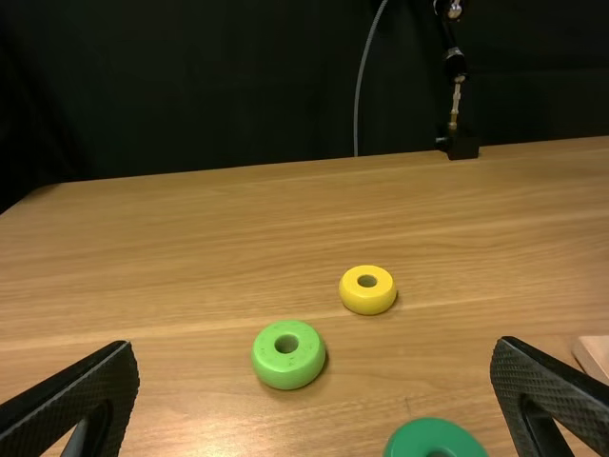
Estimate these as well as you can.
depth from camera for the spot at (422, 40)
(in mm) 615 millimeters
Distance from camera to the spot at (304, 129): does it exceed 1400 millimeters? no
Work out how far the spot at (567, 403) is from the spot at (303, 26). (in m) 0.65 meters
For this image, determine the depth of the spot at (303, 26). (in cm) 60 centimeters
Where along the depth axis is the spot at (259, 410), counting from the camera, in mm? 242 millimeters
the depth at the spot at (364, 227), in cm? 43 centimeters
